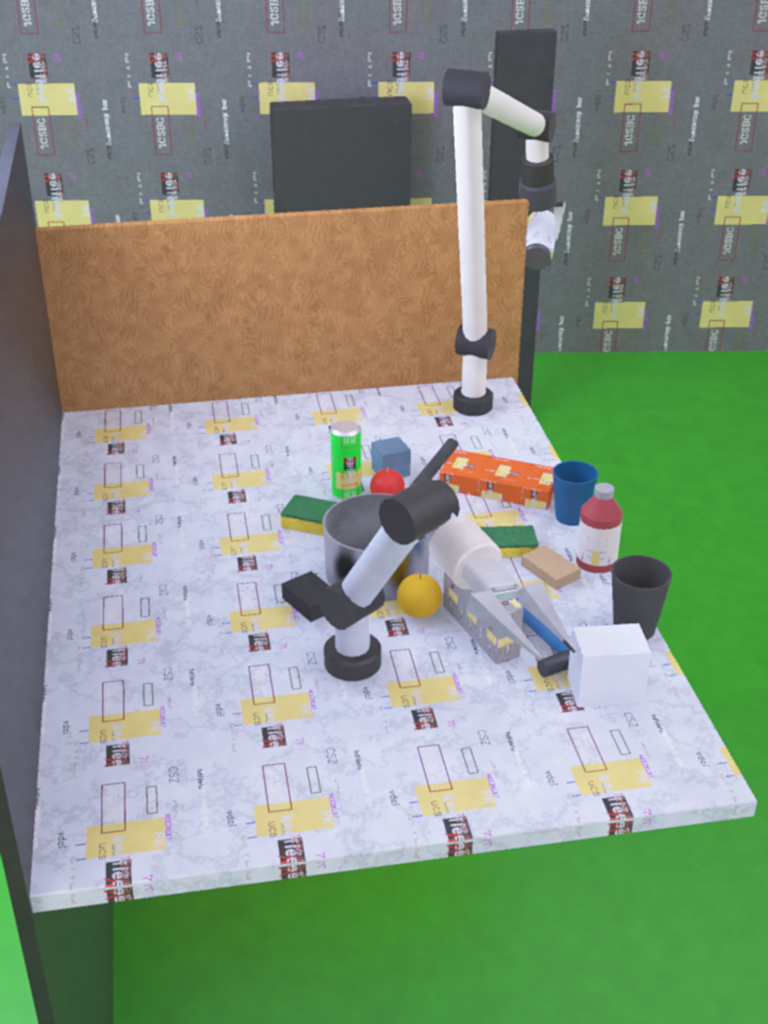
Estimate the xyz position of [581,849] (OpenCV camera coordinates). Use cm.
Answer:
(42.3, 72.2, 277.9)

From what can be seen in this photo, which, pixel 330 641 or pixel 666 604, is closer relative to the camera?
pixel 330 641

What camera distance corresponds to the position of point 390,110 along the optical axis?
13.707 ft

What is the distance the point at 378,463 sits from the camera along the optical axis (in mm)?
2320

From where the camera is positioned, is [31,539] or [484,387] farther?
[484,387]

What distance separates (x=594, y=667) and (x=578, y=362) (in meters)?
3.13

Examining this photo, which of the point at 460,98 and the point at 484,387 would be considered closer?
the point at 460,98

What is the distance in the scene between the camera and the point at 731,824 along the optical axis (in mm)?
2841

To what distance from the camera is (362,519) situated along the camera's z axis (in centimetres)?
212.3

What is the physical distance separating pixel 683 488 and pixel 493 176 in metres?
1.12

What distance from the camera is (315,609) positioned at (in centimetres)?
196.3

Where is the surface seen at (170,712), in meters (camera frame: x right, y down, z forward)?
(-0.296, 0.278, 1.798)

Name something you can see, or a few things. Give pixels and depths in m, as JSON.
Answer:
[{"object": "can", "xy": [346, 459], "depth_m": 2.217}, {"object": "bottle", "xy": [599, 531], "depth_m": 2.038}]

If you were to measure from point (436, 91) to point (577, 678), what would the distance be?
300.0 centimetres

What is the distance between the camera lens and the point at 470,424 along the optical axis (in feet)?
8.20

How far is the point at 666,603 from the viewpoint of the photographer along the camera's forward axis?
11.562 feet

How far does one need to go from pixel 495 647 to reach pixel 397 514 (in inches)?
13.86

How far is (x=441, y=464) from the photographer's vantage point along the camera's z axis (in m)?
2.16
